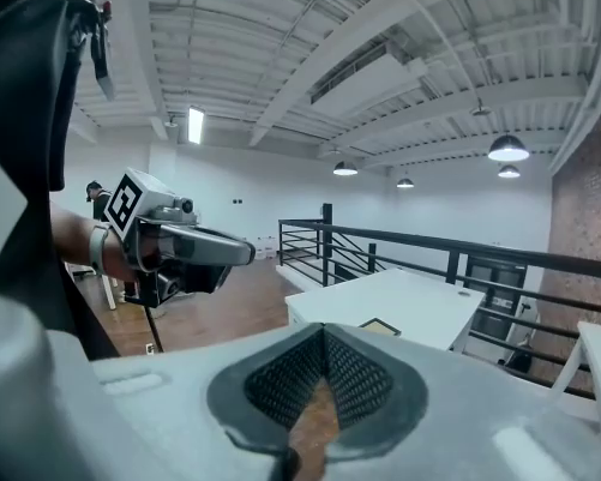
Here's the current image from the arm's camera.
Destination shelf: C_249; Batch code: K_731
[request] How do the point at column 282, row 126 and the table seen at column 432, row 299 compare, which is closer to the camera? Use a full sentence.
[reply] Checking the point at column 282, row 126 against the table seen at column 432, row 299, the one with less depth is the table seen at column 432, row 299.
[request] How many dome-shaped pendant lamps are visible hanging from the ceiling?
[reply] There are four dome-shaped pendant lamps visible.
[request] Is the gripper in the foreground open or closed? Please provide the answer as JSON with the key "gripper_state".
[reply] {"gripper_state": "closed"}
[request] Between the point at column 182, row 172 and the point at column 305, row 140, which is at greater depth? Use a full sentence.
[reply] Of the two, the point at column 182, row 172 and the point at column 305, row 140, the farther is the point at column 305, row 140.
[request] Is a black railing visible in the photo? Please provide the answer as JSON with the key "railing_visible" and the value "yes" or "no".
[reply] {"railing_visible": "yes"}
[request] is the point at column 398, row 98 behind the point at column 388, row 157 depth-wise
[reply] No
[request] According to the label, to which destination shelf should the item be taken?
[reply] The item should be taken to shelf C_249.
